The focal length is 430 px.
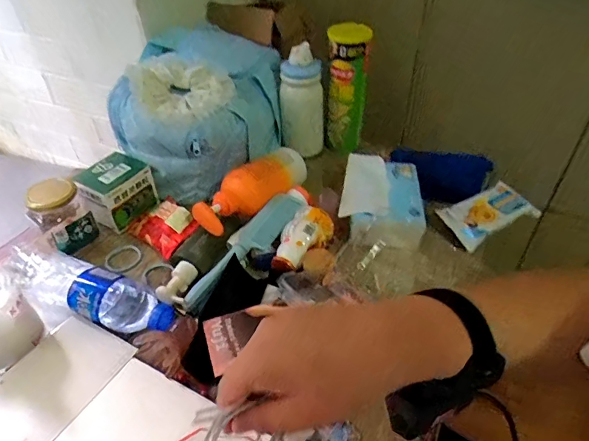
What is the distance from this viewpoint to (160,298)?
0.533 meters

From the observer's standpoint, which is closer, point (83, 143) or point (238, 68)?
point (238, 68)

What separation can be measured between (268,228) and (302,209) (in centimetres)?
5.6

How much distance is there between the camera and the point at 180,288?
551mm

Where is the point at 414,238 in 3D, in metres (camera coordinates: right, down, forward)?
(0.160, 0.025, 0.575)

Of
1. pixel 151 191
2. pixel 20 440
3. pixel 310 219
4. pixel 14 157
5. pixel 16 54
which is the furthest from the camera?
pixel 14 157

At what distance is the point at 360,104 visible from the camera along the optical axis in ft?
2.411

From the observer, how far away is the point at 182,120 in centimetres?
58.5

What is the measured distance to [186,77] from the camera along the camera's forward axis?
2.110 ft

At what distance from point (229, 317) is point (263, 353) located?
22.2 cm

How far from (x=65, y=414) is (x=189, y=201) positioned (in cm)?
36.4

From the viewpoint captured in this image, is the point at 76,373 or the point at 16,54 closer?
the point at 76,373

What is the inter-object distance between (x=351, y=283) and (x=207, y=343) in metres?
0.175

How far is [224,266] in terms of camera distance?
0.537m

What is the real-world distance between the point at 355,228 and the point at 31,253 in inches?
16.70

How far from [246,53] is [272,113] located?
106mm

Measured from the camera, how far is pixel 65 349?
474 mm

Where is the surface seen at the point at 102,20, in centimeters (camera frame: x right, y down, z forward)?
(-33.4, -34.6, 74.8)

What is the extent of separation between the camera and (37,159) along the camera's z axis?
1.122 m

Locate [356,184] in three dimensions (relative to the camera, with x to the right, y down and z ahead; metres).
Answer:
(0.087, -0.051, 0.609)

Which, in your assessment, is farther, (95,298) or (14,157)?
(14,157)

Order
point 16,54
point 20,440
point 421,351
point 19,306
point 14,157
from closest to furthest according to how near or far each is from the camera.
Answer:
point 421,351 → point 20,440 → point 19,306 → point 16,54 → point 14,157

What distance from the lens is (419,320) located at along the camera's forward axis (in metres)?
0.280
